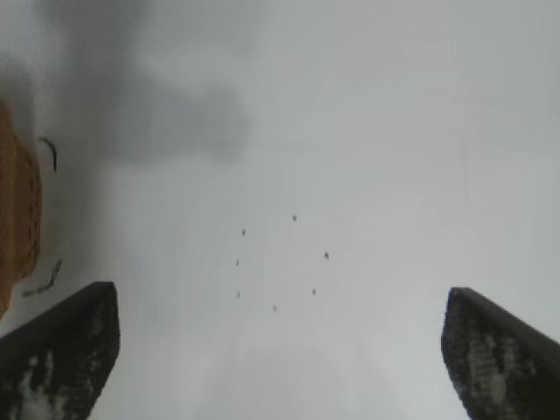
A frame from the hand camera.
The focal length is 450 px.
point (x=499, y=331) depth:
96 mm.
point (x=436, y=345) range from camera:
354 mm.
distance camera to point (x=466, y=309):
109 mm.
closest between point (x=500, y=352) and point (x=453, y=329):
Point (x=500, y=352).
